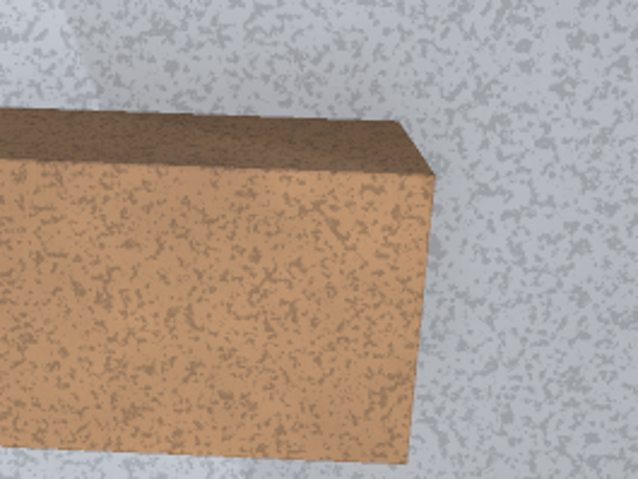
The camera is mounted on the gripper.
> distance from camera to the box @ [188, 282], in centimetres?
about 37.2 cm
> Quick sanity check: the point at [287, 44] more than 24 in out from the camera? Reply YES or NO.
NO
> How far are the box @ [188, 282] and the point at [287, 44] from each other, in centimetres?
about 10.9 cm
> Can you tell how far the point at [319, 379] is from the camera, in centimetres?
about 38.4 cm
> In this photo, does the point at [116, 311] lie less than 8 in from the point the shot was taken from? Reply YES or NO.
NO
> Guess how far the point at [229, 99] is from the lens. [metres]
about 0.441 m
